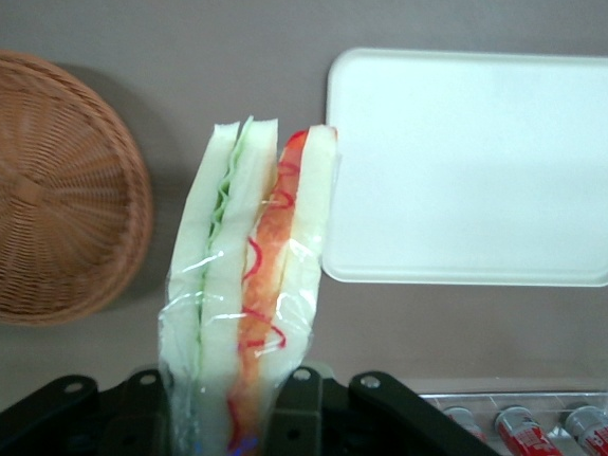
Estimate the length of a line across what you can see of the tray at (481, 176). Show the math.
True size ≈ 27.2 cm
Edge pixels: (474, 283), (479, 54)
Size in the image = sqrt((479 - 474)^2 + (283 - 54)^2) = 229 px
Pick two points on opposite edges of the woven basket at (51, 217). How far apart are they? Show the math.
True size ≈ 28.0 cm
Edge pixels: (50, 65), (50, 324)
Size in the image = 324 - 65 = 259 px
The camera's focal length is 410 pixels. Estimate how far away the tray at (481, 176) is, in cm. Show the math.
Depth = focal length * true size / size in the image = 410 * 27.2 / 229 = 48.7 cm
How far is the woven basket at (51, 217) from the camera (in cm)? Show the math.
Depth = focal length * true size / size in the image = 410 * 28.0 / 259 = 44.3 cm
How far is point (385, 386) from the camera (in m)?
0.108
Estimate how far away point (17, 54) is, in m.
0.383
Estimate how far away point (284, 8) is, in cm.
42.8
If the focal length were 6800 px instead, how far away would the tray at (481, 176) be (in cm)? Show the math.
Depth = focal length * true size / size in the image = 6800 * 27.2 / 229 = 807.7 cm
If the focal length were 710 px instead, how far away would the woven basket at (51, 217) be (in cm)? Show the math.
Depth = focal length * true size / size in the image = 710 * 28.0 / 259 = 76.8 cm
